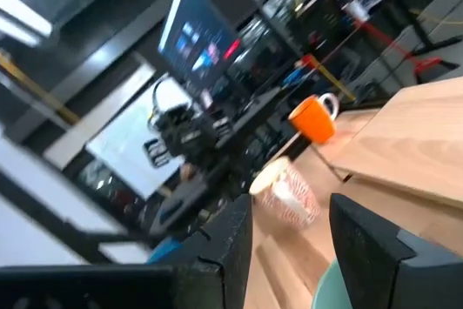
Operator: Depth reading at the orange mug seen at column 311, row 117? Measure in millimeters.
Robot: about 683 millimeters
Operator: Width of the orange mug seen at column 311, row 117 please. Measure in millimeters.
Robot: about 128 millimeters
Operator: which one closer to camera, the teal-green mug seen at column 330, row 300 or the white handle seen at column 328, row 96?
Robot: the teal-green mug
